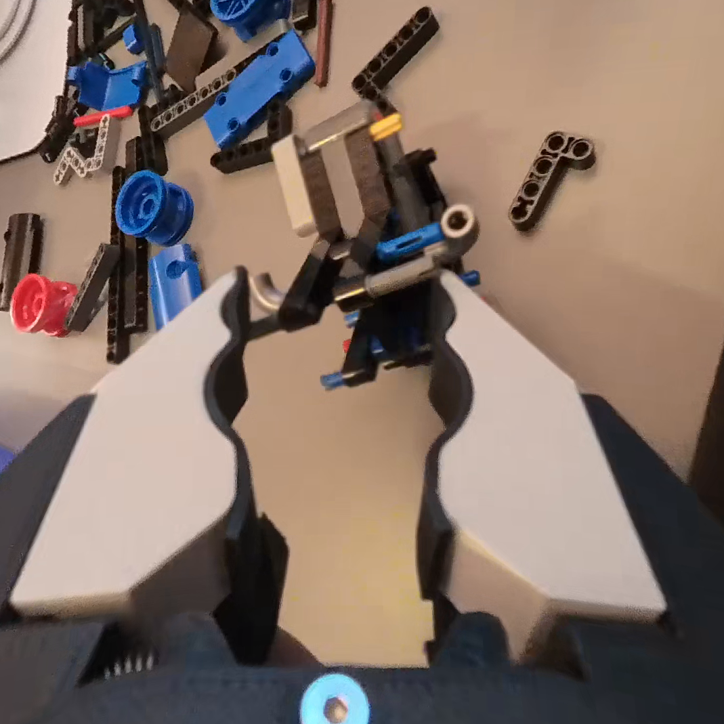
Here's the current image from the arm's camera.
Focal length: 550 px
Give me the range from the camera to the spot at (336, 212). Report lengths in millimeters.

145 mm

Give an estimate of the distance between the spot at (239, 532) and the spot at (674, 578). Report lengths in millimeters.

53 mm

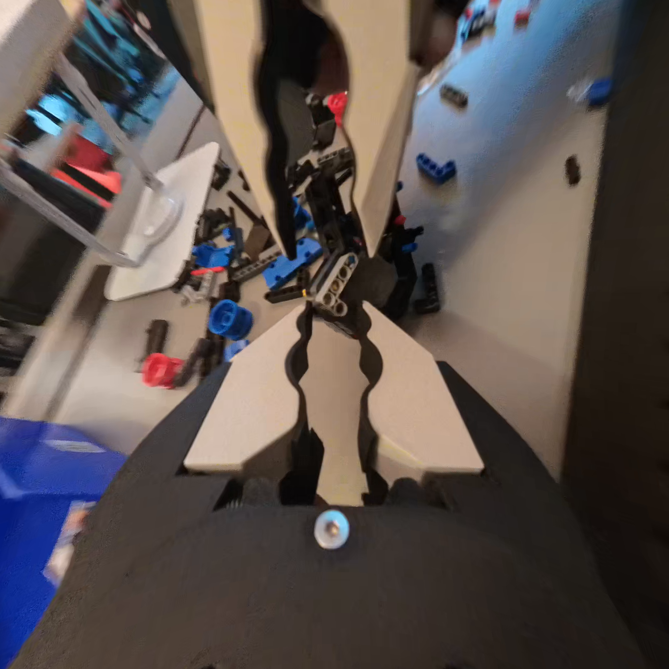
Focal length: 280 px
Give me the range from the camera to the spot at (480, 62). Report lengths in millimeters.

219 mm

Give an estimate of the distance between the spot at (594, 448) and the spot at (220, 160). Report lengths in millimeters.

428 mm

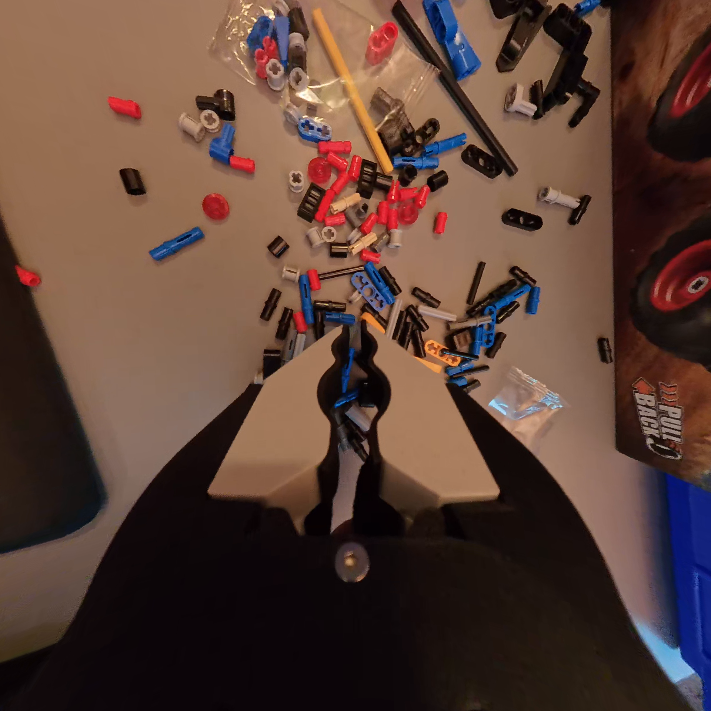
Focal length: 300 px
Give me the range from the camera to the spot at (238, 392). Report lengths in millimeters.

152 mm

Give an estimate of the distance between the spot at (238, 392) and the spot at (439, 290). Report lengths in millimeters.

120 mm

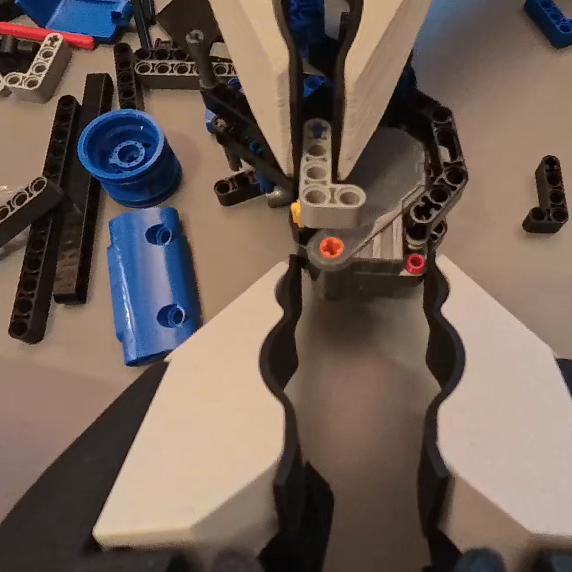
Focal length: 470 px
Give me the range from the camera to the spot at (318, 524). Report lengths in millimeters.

144 mm

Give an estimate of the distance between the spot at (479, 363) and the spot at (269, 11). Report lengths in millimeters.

86 mm

